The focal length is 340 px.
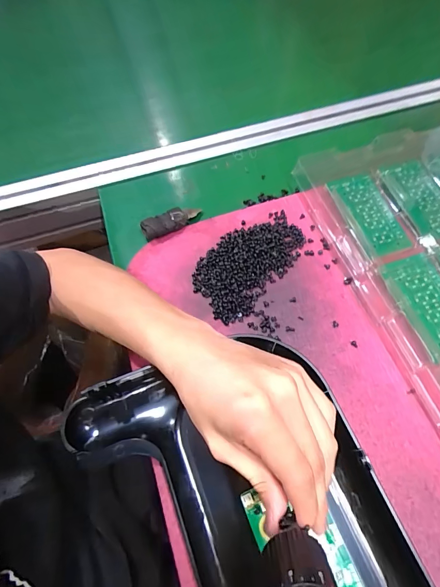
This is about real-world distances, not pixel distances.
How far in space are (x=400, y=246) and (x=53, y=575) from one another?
1.623ft

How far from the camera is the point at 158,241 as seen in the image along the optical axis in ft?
1.25

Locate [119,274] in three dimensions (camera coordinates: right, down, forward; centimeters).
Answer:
(-9.5, -1.8, 32.0)

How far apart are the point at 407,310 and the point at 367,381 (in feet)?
0.27

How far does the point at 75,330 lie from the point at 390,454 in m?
0.86

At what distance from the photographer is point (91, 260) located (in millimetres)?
339

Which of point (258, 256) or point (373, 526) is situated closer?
point (373, 526)

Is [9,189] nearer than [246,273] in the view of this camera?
No

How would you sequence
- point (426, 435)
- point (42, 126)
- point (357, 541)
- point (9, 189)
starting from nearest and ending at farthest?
point (357, 541) → point (426, 435) → point (9, 189) → point (42, 126)

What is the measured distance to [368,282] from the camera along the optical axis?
0.35 metres

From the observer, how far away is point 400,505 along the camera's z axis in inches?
10.57

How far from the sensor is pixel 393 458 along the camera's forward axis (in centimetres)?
28.5

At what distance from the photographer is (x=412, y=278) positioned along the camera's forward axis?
13.56 inches

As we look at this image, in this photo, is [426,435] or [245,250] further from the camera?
[245,250]

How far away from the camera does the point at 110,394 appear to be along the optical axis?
29.4cm

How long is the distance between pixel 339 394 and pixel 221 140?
358mm

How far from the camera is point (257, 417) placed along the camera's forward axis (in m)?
0.18

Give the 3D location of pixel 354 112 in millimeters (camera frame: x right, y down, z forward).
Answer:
(192, -259, 483)

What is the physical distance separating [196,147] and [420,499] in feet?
1.49

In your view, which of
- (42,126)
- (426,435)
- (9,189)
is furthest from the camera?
(42,126)

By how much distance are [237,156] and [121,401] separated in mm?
325

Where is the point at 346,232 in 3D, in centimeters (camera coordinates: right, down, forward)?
(13.1, -6.4, 35.1)

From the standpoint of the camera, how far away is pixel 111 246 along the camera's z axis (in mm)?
394
